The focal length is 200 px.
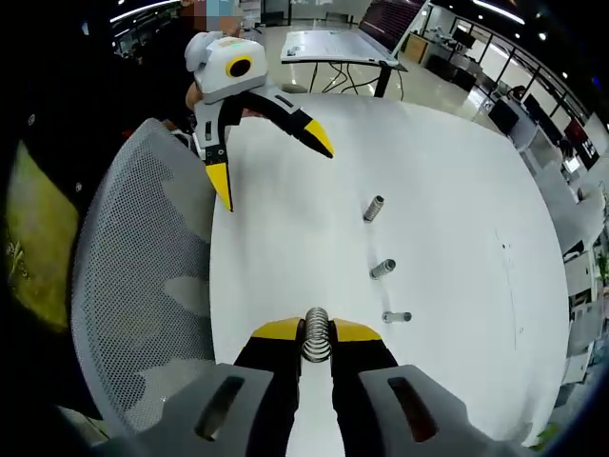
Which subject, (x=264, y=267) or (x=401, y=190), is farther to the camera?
(x=401, y=190)

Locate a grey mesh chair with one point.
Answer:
(143,286)

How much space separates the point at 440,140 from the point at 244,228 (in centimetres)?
52.0

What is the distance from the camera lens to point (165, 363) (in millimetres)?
160

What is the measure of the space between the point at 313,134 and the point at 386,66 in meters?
0.32

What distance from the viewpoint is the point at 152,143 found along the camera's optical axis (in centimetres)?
19.5

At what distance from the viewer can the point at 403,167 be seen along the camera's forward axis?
0.36m

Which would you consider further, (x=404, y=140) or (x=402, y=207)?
(x=404, y=140)

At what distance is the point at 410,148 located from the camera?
1.278ft

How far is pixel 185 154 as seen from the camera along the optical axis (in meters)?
0.26

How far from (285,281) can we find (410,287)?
18.2 cm

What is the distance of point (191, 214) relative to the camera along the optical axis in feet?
0.93

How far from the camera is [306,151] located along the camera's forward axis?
0.36 metres

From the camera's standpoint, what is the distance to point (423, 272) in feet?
0.91

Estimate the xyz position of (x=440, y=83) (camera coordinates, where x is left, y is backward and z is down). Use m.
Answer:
(-2.499, -2.528, -2.926)

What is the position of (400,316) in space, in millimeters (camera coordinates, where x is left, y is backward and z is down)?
(-101, -204, 97)

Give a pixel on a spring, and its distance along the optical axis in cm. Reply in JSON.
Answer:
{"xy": [317, 341], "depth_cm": 9.4}

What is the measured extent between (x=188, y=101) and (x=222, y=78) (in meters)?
0.08

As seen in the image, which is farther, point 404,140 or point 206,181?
point 404,140
